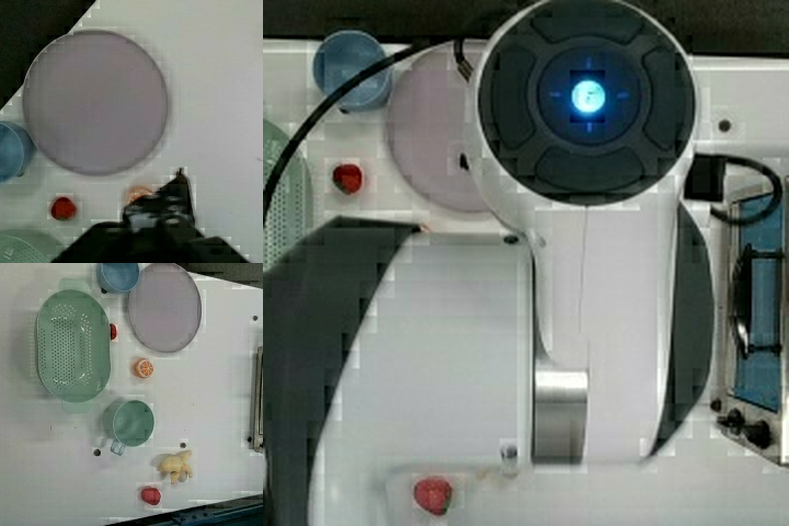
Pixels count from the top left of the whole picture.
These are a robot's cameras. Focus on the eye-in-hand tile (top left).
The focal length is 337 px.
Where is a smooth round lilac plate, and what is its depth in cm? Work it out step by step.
Pixel: (95, 102)
Edge pixels: (92, 31), (100, 174)
Size in the image = √((100 − 92)² + (174 − 31)²) = 143 px
Actual size ≈ 23.0 cm
Distance = focal length × actual size / size in the image = 337 × 23.0 / 143 = 54.2 cm
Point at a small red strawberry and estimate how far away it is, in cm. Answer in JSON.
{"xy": [64, 208], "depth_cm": 53.7}
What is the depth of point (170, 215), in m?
0.115
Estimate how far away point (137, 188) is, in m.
0.545
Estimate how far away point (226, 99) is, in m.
0.553
